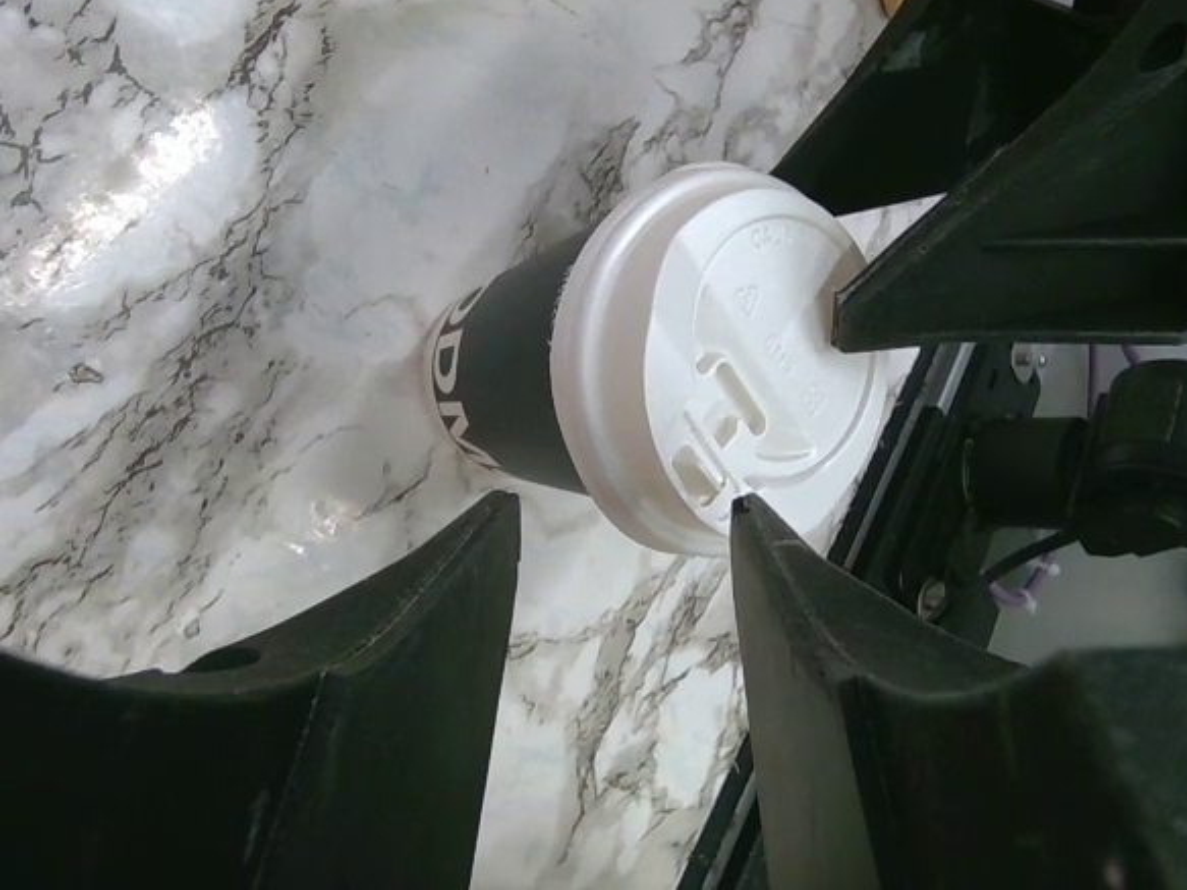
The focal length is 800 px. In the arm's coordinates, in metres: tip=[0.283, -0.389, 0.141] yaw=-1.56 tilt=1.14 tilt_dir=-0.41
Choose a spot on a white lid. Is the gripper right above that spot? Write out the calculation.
White lid: at (703, 390)
Going straight down, the gripper lands at: (367, 505)
Offset right in the picture ≈ 0.023 m
Offset up in the picture ≈ 0.025 m
Picture right, in the arm's axes = (cos(yaw), sin(yaw)) = (cos(-1.56), sin(-1.56)) = (0.011, -1.000)
Picture up, in the arm's axes = (-sin(yaw), cos(yaw)) = (1.000, 0.011)
Move = offset right × picture right + offset up × picture up = 0.023 × (0.011, -1.000) + 0.025 × (1.000, 0.011) = (0.025, -0.023) m
Target = tip + move = (0.283, -0.389) + (0.025, -0.023) = (0.308, -0.412) m
Length of the move = √(0.025² + (-0.023)²) = 0.034 m
Lined up (within 0.02 m)? 0.034 ≥ 0.02, so no
